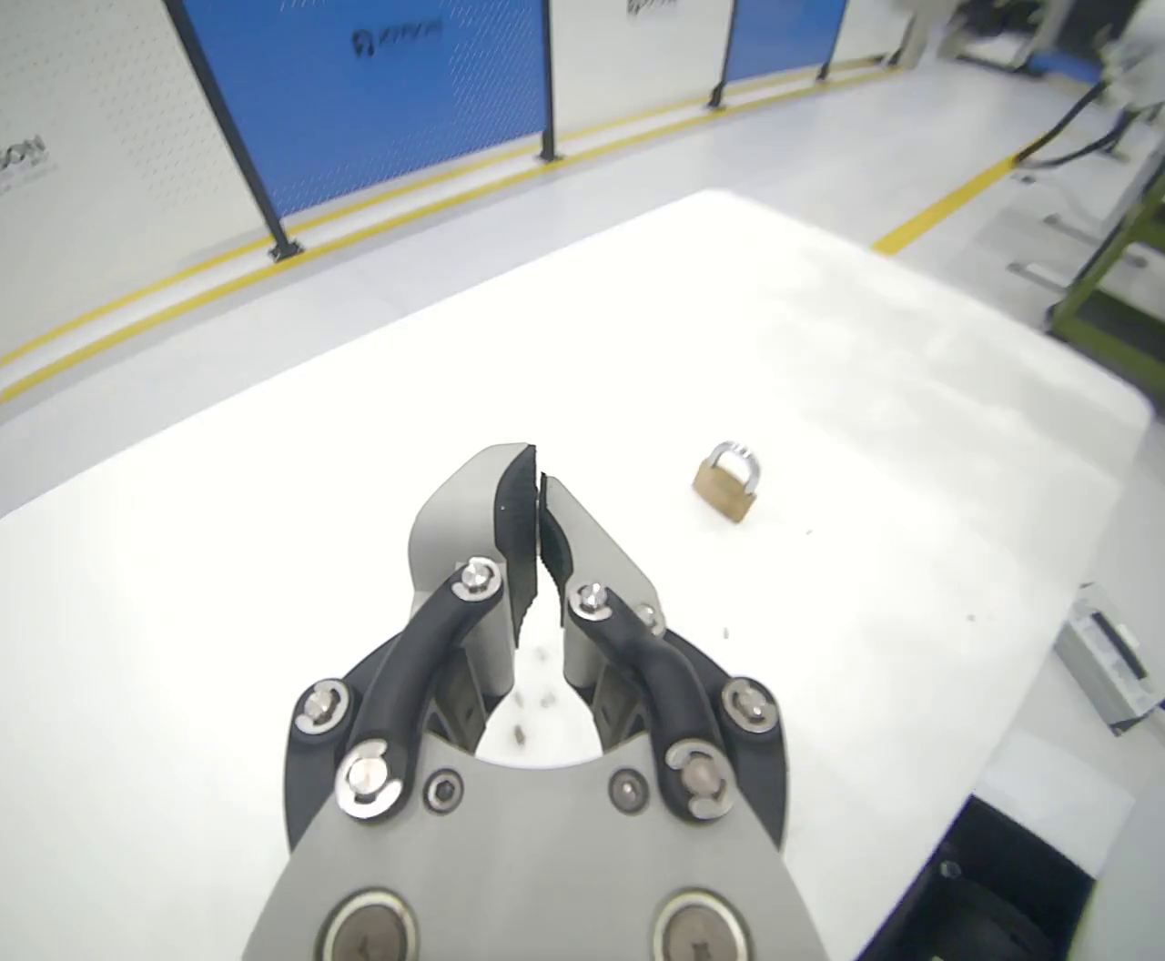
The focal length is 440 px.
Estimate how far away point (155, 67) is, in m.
1.19
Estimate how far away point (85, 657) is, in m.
0.28
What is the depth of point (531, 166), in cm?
215.9
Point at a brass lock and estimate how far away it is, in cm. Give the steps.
Location: (727, 483)
Edges: (704, 459), (756, 496)
Apparent size = sqrt((756 - 704)^2 + (496 - 459)^2) = 64 px
Physical size: about 4.3 cm
Distance = focal length * physical size / apparent size = 440 * 4.3 / 64 = 29.6 cm
